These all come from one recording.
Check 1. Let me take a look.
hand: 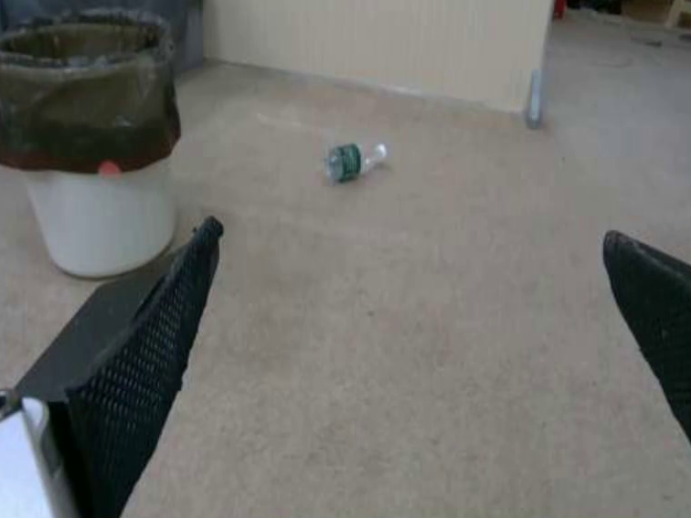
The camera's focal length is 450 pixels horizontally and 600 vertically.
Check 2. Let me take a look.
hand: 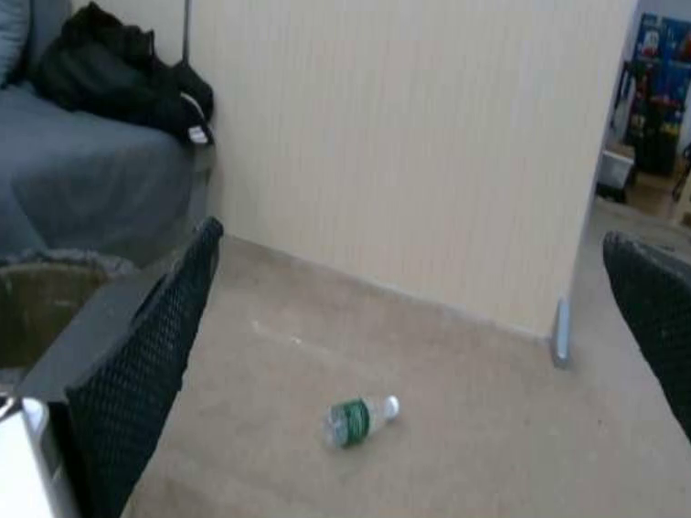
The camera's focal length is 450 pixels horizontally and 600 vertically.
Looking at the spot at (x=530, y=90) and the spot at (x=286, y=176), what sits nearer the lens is the spot at (x=530, y=90).
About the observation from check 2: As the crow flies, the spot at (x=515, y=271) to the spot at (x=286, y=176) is 74.6 centimeters.
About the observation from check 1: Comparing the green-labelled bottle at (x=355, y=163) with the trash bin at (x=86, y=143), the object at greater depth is the green-labelled bottle.
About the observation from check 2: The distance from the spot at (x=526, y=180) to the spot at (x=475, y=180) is 14.5 centimeters.
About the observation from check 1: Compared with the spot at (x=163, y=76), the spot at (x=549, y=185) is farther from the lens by 37.6 centimeters.
